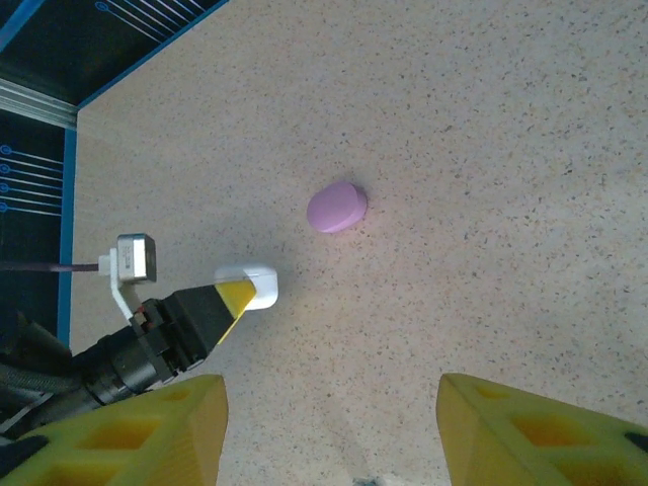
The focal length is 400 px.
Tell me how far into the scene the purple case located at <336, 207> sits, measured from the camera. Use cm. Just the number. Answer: 37.2
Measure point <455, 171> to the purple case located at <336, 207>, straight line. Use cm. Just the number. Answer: 10.9
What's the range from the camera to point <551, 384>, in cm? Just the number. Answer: 28.0
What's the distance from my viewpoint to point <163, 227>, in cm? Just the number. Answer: 57.2
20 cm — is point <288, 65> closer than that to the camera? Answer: Nope
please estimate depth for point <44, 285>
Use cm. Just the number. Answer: 75.3
